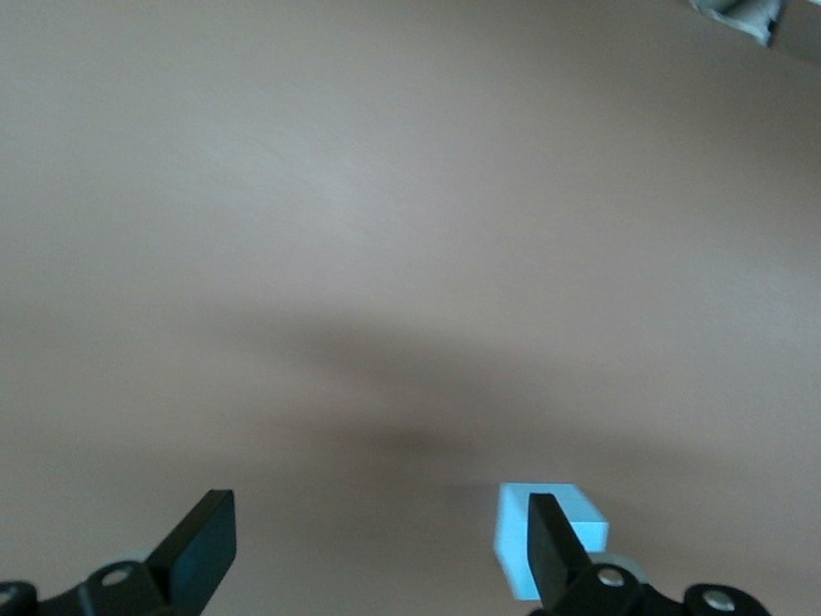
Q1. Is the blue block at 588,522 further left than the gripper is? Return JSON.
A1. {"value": false}

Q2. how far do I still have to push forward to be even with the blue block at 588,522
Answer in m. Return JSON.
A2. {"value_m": 0.184}

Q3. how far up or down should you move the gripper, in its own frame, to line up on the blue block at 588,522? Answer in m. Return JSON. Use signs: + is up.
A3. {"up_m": -0.106}

